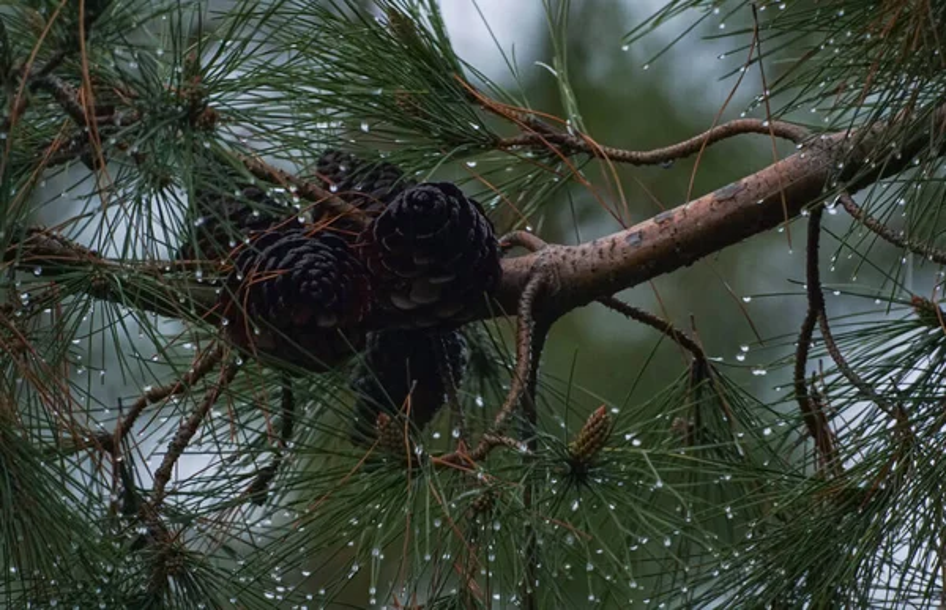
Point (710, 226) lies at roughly 81.5cm from the camera.
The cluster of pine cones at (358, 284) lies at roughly 79.9cm from the camera.
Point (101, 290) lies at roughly 77.6cm from the camera.
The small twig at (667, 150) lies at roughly 83.9cm from the camera.
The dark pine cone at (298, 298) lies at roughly 78.7cm from the camera.
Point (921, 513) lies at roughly 72.1cm from the camera.
